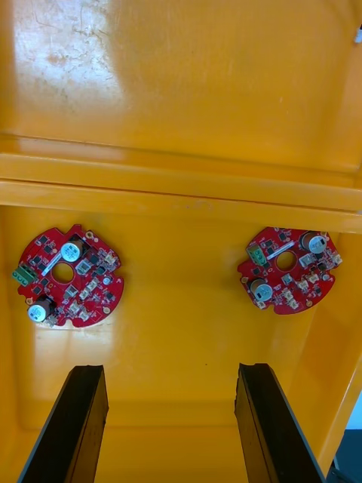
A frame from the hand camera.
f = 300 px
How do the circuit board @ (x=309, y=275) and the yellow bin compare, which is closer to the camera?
The yellow bin.
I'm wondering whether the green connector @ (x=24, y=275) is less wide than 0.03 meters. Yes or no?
Yes.
